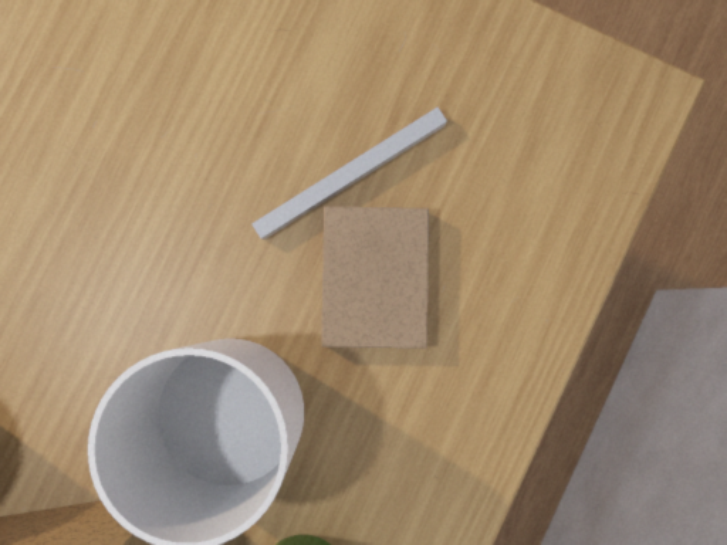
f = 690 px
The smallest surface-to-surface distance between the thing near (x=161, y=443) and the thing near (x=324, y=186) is 58 millimeters.
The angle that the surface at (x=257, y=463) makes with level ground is 0°.
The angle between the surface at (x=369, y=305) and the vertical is 90°.
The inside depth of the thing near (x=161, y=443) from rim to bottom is 91 millimeters.
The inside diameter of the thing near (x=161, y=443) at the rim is 81 millimeters.
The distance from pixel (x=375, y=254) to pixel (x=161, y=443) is 160 millimeters.
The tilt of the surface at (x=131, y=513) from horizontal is 89°.
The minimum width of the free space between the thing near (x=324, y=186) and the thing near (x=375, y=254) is 4 millimeters.
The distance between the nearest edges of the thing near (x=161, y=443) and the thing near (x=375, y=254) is 23 millimeters.
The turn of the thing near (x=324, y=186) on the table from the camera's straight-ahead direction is 54°.
